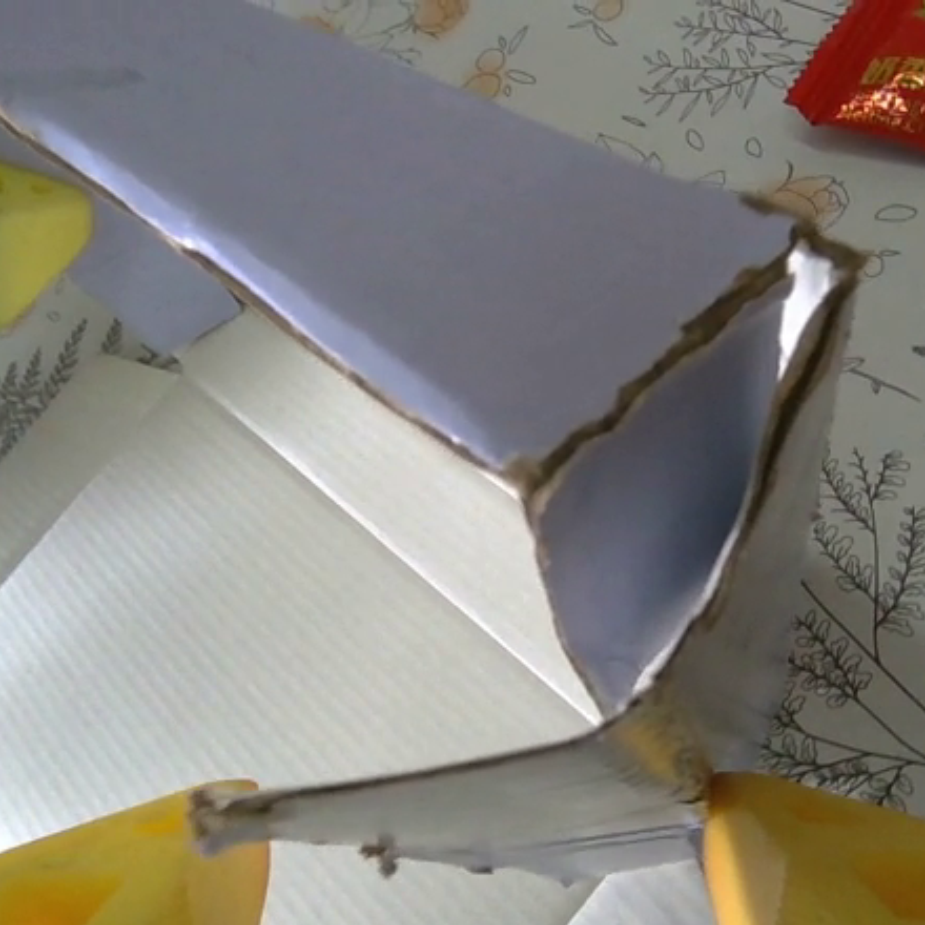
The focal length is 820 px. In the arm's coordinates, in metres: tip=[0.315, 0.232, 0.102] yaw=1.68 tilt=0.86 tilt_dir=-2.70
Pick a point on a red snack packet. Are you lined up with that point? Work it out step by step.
Red snack packet: pixel (886, 74)
Going straight down, the gripper lands at: (634, 812)
Offset right in the picture ≈ 0.075 m
Offset up in the picture ≈ 0.154 m
Picture right, in the arm's axes = (cos(yaw), sin(yaw)) = (cos(1.68), sin(1.68)) = (-0.109, 0.994)
Picture up, in the arm's axes = (-sin(yaw), cos(yaw)) = (-0.994, -0.109)
Move = offset right × picture right + offset up × picture up = 0.075 × (-0.109, 0.994) + 0.154 × (-0.994, -0.109) = (-0.161, 0.058) m
New position = tip + move = (0.315, 0.232) + (-0.161, 0.058) = (0.154, 0.290) m
Distance to move = √((-0.161)² + 0.058²) = 0.171 m
Lined up (within 0.02 m)? 0.171 ≥ 0.02, so no
